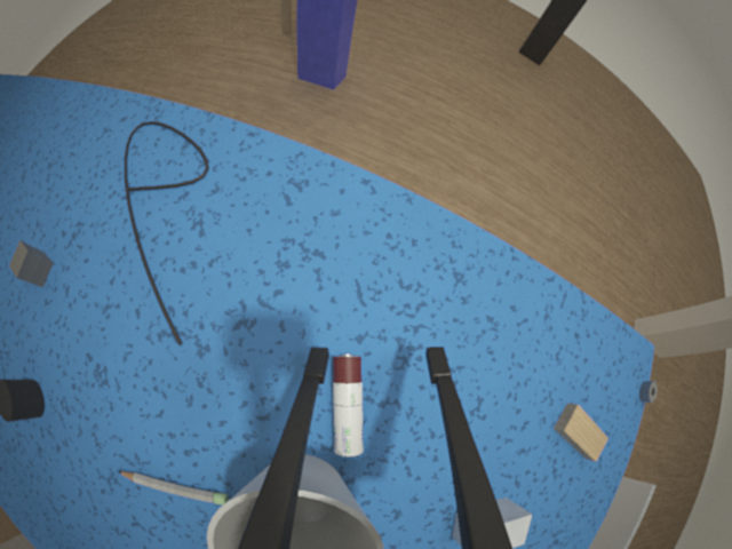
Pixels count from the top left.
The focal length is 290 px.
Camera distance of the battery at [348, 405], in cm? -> I'd estimate 16.7 centimetres.
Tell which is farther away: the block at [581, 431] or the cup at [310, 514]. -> The block lies farther out.
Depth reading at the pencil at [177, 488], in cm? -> It's roughly 13.9 centimetres from the lens.
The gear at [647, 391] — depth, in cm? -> Roughly 20.9 centimetres from the viewpoint.
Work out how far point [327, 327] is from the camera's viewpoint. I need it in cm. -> It's 19.5 centimetres away.
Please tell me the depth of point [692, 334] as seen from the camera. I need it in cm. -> 82.9 centimetres, roughly.
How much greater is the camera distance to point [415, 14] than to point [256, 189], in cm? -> About 144.9 centimetres.
